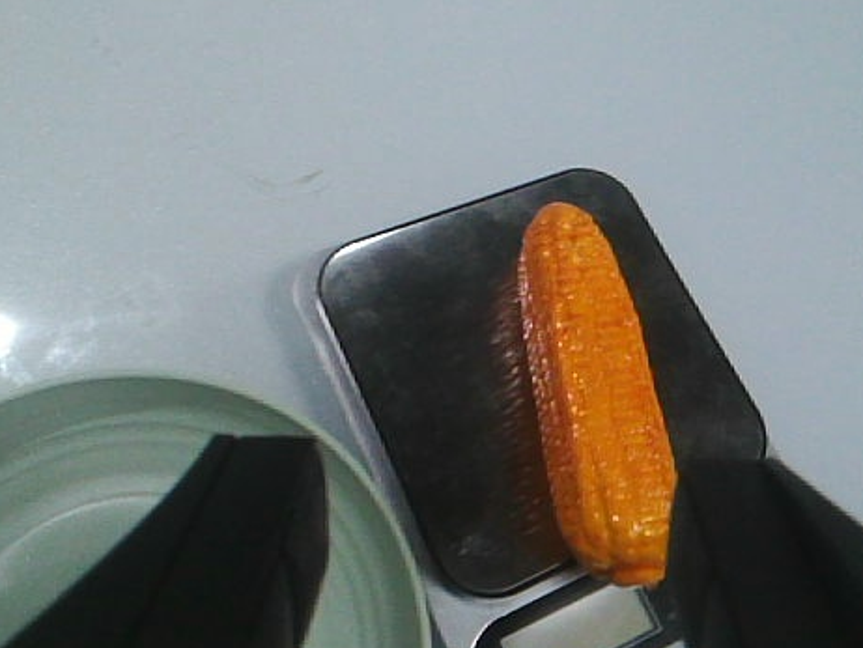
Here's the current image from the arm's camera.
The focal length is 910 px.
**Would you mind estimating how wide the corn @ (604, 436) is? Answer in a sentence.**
To fit around the corn @ (604, 436), the fingers should spread 4.0 cm.

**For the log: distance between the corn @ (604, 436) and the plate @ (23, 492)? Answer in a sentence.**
The estimated distance from the plate @ (23, 492) to the corn @ (604, 436) is 19.8 cm.

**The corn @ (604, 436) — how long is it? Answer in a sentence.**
Judging from the image, the corn @ (604, 436) is about 13.4 cm long.

